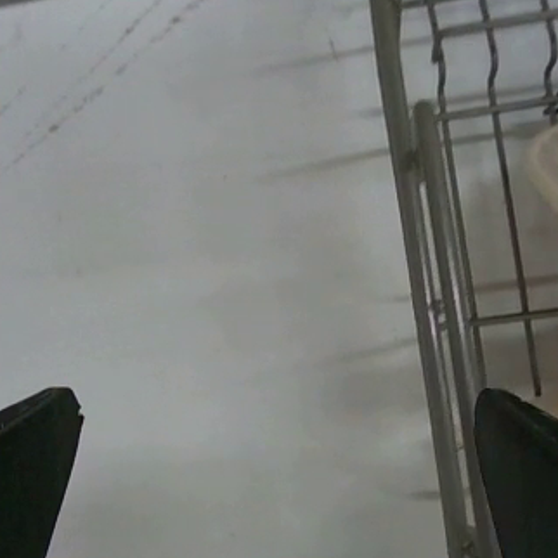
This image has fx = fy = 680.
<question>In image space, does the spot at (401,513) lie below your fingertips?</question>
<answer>yes</answer>
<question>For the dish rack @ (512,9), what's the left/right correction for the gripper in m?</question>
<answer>right: 0.121 m</answer>
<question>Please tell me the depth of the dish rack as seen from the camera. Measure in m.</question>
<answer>0.381 m</answer>
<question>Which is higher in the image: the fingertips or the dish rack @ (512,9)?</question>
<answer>the dish rack @ (512,9)</answer>
